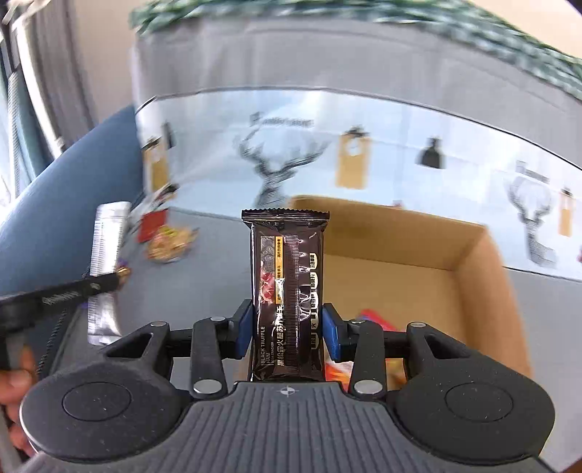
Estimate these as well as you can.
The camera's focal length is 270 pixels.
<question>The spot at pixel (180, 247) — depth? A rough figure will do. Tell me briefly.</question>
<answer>Depth: 40 centimeters.</answer>
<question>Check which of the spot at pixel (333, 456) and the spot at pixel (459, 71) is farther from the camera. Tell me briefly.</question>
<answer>The spot at pixel (459, 71), by depth.</answer>
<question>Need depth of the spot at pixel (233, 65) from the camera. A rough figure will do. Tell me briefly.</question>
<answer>Maybe 46 centimeters.</answer>
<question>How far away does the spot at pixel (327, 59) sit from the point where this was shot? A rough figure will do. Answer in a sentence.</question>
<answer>The spot at pixel (327, 59) sits about 44 centimeters away.</answer>
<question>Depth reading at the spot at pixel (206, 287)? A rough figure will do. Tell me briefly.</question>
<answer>About 39 centimeters.</answer>
